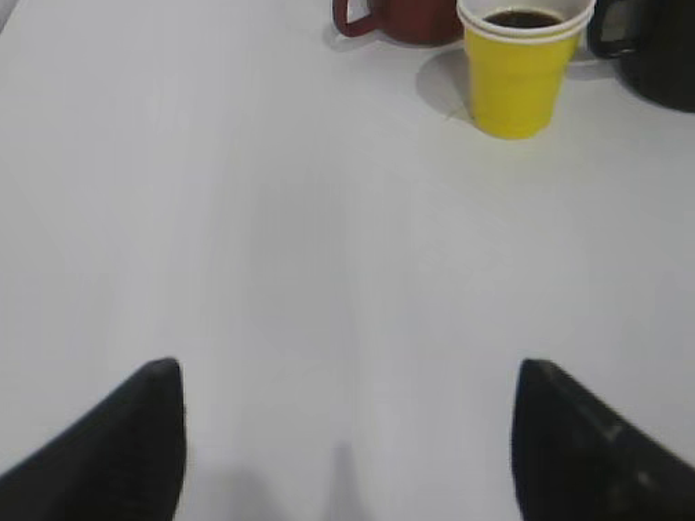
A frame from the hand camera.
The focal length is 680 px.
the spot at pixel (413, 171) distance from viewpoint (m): 0.398
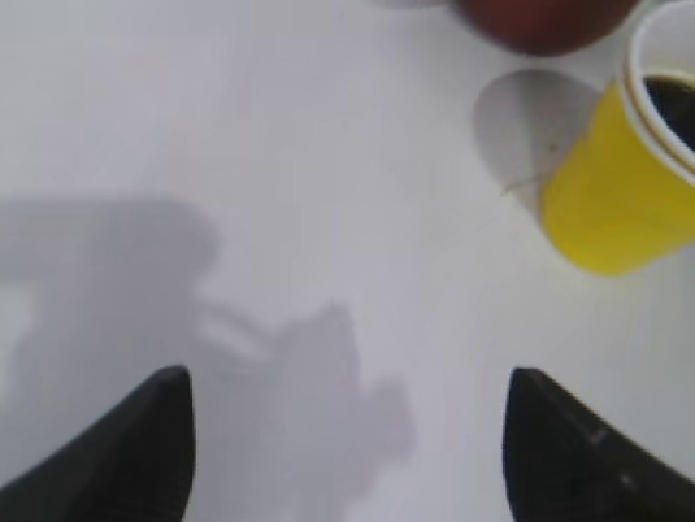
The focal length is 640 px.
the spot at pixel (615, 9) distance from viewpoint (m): 0.262
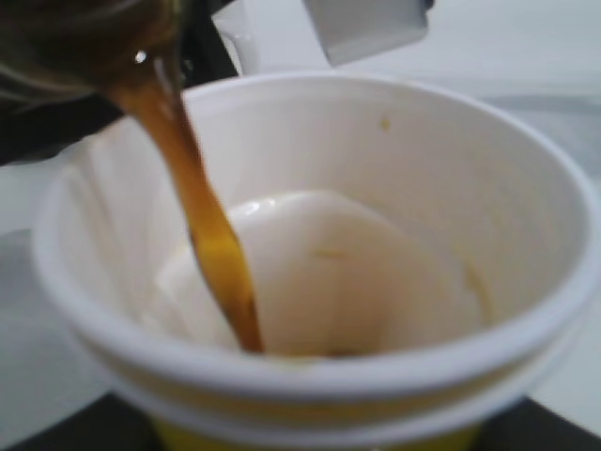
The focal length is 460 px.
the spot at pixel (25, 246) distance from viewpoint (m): 0.231
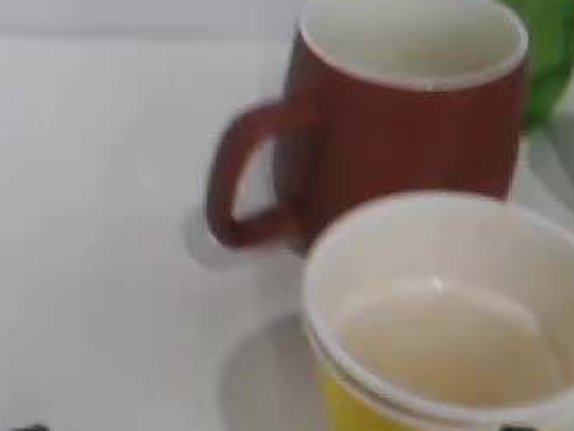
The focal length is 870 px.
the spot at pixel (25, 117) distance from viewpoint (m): 0.391
